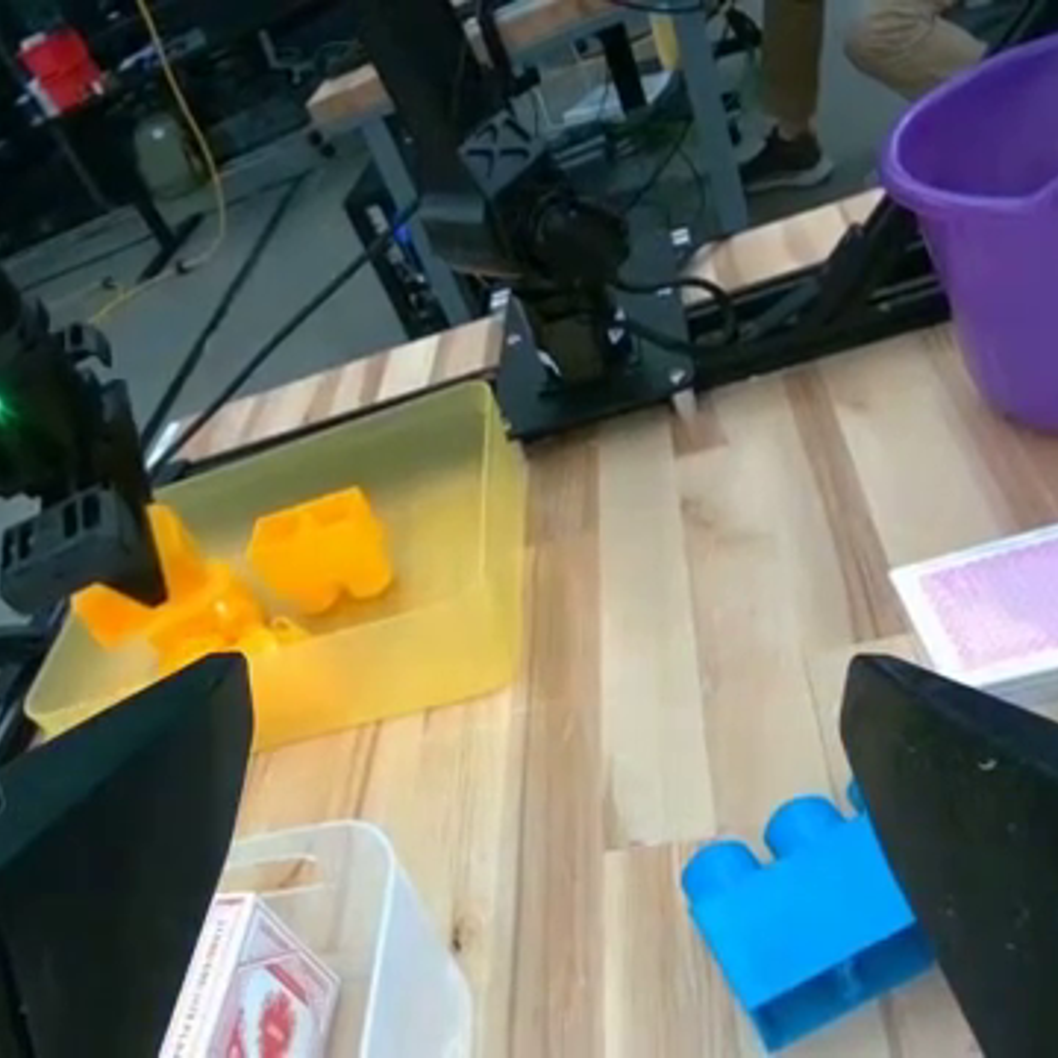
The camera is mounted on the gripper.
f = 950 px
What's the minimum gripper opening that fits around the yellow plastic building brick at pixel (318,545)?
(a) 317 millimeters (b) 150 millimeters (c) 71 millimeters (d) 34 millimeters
(c)
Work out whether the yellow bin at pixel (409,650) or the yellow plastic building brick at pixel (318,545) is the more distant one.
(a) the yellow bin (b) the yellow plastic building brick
(b)
